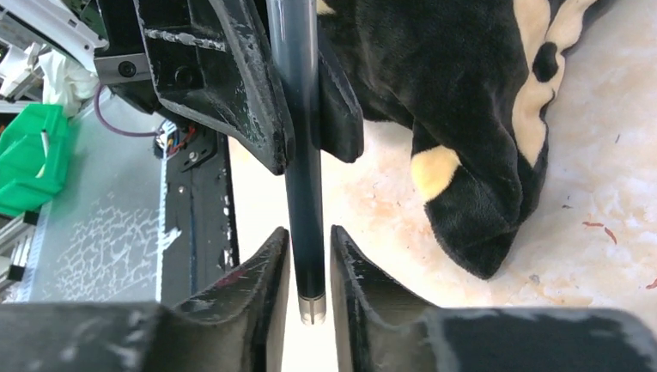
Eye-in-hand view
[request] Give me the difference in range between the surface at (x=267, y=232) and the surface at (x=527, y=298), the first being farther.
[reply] 6.0 inches
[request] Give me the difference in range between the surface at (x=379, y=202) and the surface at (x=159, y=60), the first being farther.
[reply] 9.0 inches
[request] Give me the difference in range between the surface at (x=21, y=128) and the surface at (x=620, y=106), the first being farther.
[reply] 22.3 inches
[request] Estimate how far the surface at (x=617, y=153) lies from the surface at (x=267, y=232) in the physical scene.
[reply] 12.6 inches
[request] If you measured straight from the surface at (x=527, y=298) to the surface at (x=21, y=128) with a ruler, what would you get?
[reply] 41.9 inches
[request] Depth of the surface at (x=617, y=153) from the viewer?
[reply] 10.5 inches
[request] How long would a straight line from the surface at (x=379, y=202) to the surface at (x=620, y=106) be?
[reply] 7.9 inches
